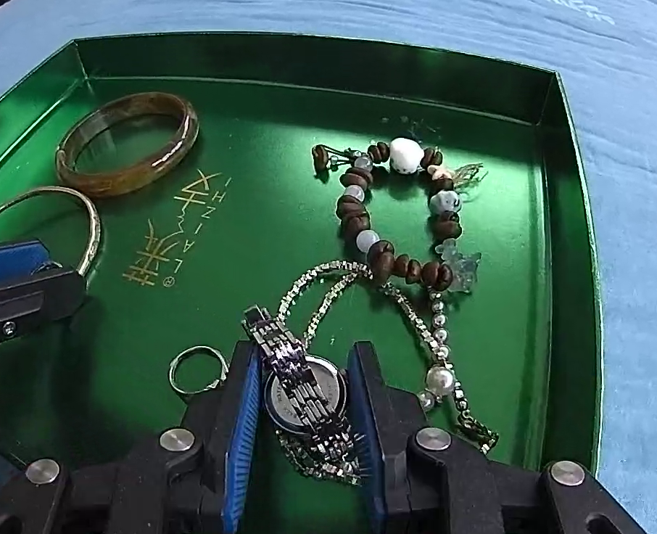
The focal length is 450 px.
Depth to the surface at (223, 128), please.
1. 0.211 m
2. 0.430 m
1

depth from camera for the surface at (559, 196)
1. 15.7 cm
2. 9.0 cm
1

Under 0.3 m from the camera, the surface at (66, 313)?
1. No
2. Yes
2

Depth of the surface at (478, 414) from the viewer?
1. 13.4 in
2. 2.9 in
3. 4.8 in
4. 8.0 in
3

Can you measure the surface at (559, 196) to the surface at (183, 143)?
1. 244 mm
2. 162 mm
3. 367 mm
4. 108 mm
2

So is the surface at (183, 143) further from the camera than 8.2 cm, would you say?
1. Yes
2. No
1

